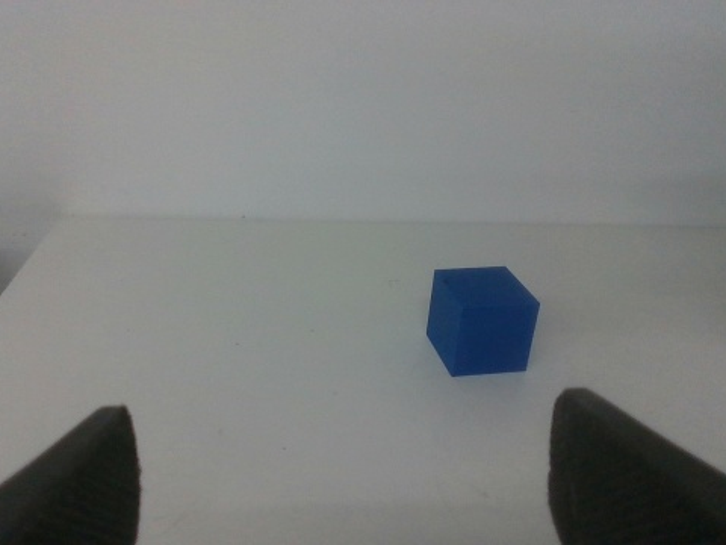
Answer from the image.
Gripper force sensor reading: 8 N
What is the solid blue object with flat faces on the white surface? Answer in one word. Cube
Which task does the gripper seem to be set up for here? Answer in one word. Grasping
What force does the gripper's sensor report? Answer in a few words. 8 N
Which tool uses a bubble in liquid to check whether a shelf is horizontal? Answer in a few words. A spirit level
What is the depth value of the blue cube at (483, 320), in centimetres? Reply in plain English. The distance from the camera to the blue cube at (483, 320) is 42.6 centimeters.
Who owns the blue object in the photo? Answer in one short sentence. The photo can't show who owns it.
